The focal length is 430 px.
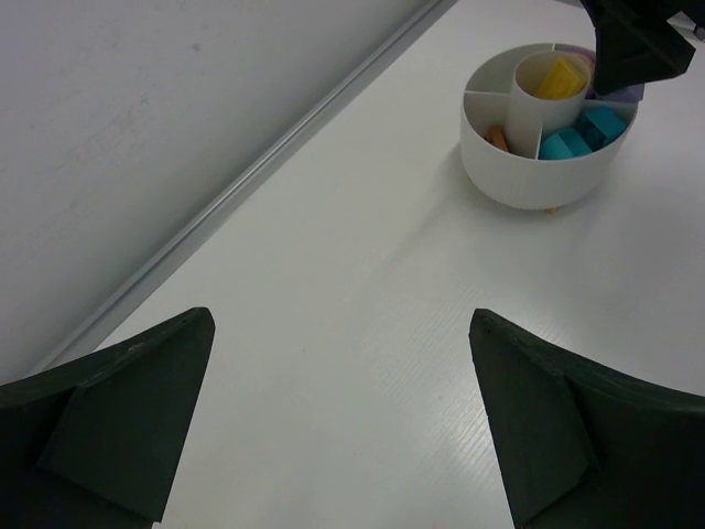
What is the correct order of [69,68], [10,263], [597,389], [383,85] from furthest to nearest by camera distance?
[383,85], [10,263], [69,68], [597,389]

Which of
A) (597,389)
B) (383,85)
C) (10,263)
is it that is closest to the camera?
(597,389)

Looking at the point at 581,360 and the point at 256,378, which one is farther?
the point at 256,378

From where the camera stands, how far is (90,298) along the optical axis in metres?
0.494

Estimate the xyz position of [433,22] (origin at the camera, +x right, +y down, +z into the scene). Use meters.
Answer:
(0.111, -0.353, 0.608)

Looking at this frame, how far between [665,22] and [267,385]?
414 millimetres

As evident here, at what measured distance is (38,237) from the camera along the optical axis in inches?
16.37

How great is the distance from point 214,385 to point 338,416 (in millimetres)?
127

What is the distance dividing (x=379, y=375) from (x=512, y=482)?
284mm

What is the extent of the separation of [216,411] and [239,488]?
72mm

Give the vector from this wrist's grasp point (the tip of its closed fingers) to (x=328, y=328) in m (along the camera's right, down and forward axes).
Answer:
(-0.020, 0.040, 0.270)

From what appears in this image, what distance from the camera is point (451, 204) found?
45.9 cm

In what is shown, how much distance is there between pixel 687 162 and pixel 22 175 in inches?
25.09

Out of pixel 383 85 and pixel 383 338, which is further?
pixel 383 85

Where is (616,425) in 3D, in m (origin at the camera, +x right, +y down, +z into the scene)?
(0.040, 0.024, 0.066)

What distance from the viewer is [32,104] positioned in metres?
0.356

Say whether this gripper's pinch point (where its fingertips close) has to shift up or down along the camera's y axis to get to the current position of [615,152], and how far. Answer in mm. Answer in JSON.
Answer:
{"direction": "up", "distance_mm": 119}

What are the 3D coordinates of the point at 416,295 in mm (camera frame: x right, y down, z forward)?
(60, 25, 419)

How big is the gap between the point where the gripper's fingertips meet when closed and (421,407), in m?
0.252

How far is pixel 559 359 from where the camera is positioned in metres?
0.095

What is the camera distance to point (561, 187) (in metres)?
0.384

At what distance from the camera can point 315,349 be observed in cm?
41.2

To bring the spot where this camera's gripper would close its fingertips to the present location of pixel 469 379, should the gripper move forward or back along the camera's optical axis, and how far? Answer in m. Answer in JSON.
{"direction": "forward", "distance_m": 0.225}

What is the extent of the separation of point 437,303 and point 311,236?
0.514 feet

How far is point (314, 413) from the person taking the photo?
38.5 centimetres

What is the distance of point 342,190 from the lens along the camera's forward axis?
1.619ft
